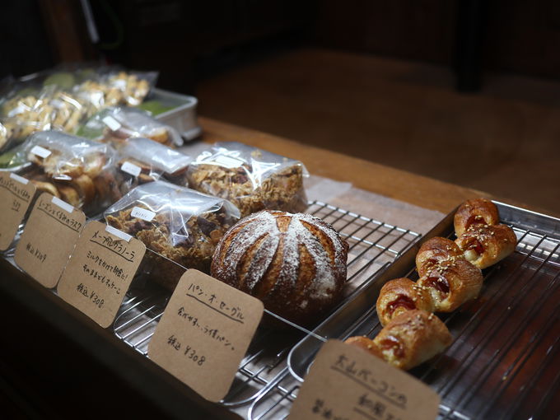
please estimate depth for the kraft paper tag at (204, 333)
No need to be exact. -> 0.71 m
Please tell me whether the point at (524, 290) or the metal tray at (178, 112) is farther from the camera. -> The metal tray at (178, 112)
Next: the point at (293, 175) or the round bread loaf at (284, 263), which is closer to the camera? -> The round bread loaf at (284, 263)
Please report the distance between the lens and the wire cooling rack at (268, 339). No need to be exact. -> 0.77 m
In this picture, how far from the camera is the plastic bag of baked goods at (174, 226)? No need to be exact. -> 0.85 m
